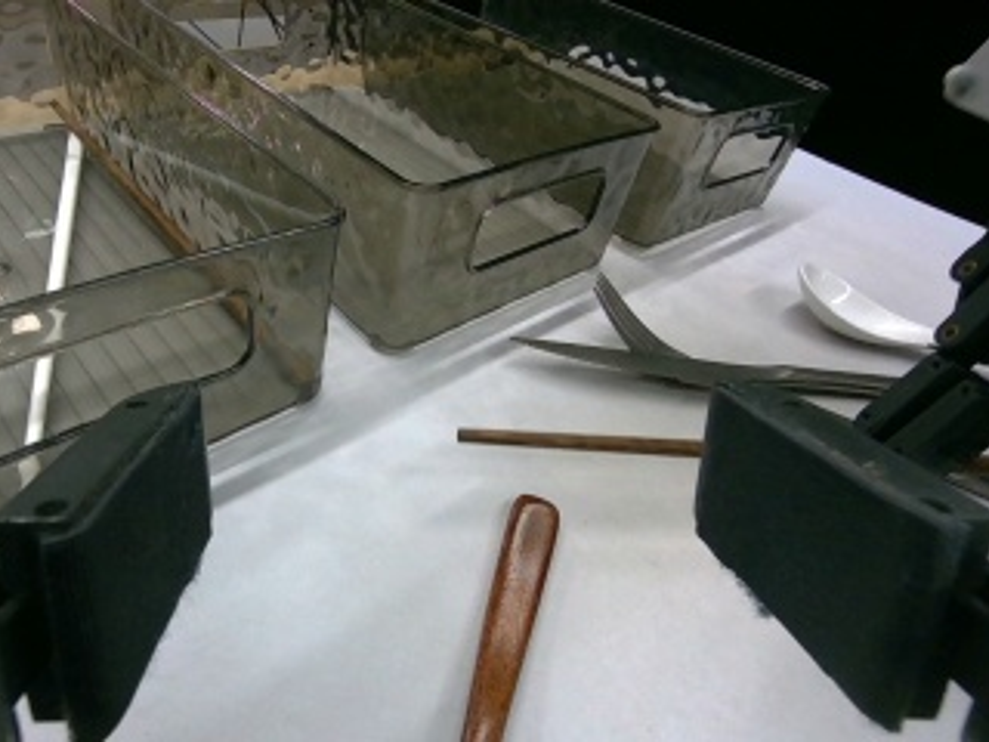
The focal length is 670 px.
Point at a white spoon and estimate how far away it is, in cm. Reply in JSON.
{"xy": [851, 313], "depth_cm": 32.8}
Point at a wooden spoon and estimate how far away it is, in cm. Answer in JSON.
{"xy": [536, 517], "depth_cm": 21.5}
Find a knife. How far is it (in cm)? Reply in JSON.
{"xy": [693, 372], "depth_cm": 28.2}
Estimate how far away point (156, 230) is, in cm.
31.6
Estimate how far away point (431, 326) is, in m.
0.278
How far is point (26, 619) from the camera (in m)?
0.062
